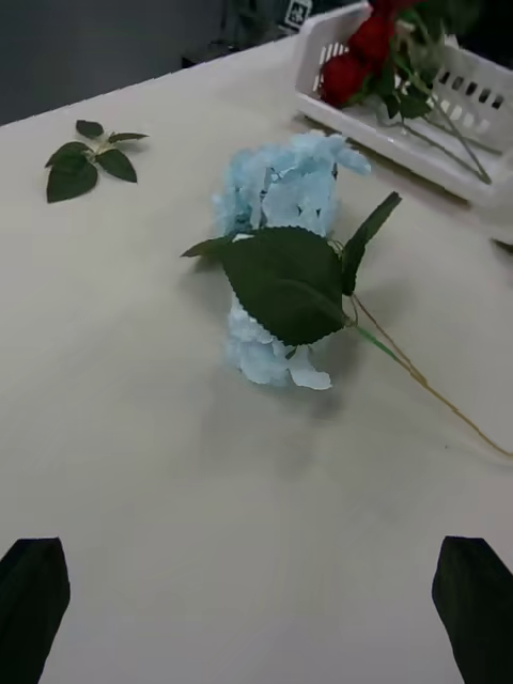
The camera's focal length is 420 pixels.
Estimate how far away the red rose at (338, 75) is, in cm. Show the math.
Actual size ≈ 6.3 cm
Endpoints: (326, 63), (355, 92)
Size in pixels = √((355 - 326)² + (92 - 63)²) = 41 px
Depth = focal length · actual size / size in pixels = 420 · 6.3 / 41 = 64.5 cm
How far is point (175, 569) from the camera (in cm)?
25.3
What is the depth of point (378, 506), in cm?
30.5
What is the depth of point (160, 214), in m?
0.443
